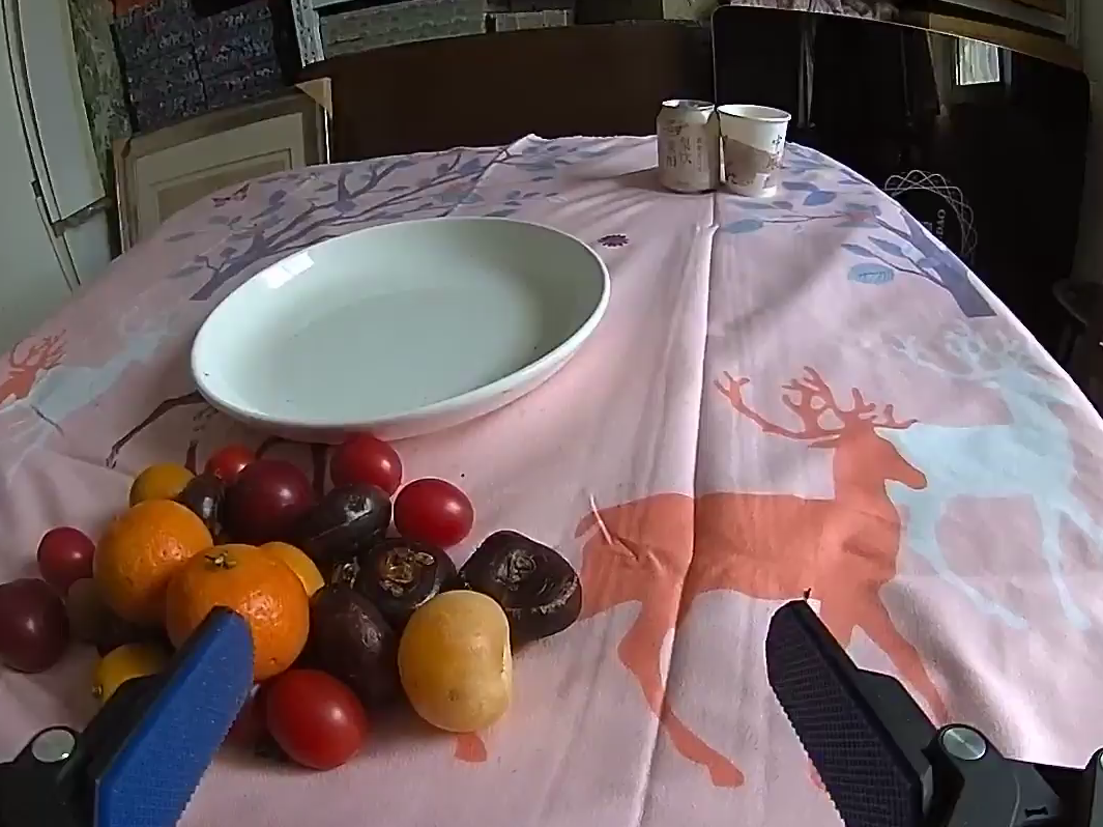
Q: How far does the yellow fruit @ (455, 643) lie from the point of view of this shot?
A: The camera is 7 in from the yellow fruit @ (455, 643).
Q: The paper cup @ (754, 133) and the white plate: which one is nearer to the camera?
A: The white plate is nearer the lens.
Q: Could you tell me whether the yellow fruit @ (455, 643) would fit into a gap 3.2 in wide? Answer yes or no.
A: yes
